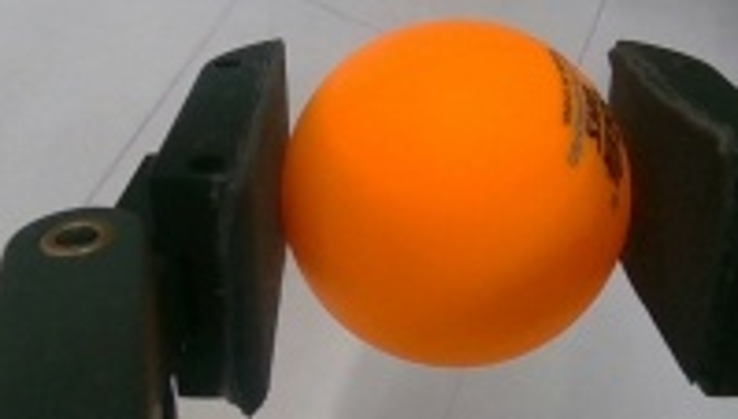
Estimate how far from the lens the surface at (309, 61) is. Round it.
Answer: 0.21 m
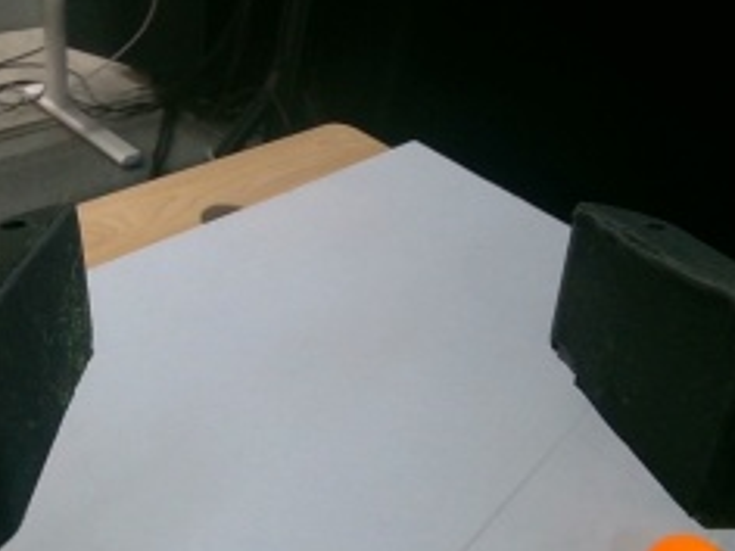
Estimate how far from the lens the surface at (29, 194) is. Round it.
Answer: 1.66 m
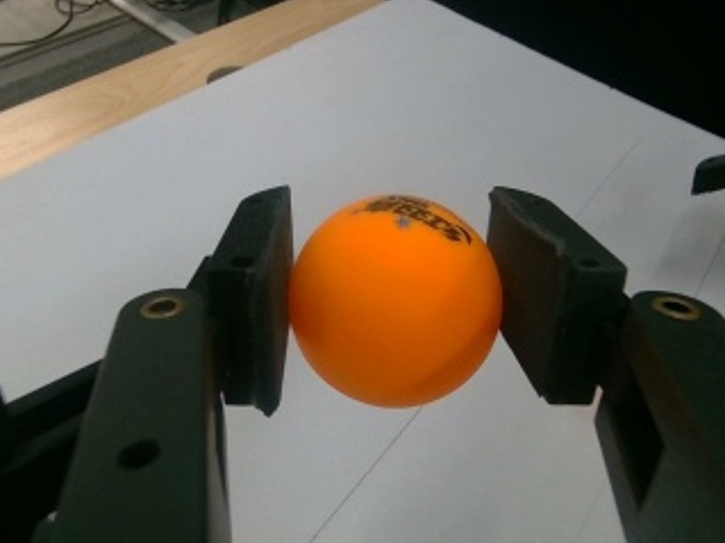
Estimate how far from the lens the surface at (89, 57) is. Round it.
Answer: 1.60 m
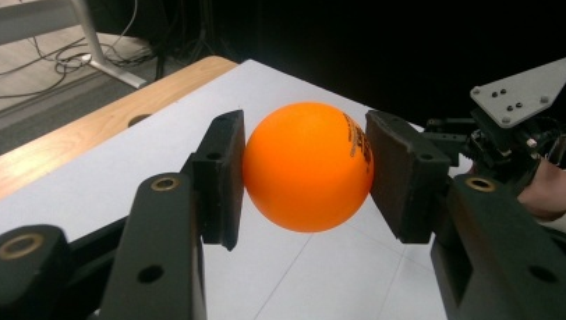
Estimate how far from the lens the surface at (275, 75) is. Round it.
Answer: 0.58 m
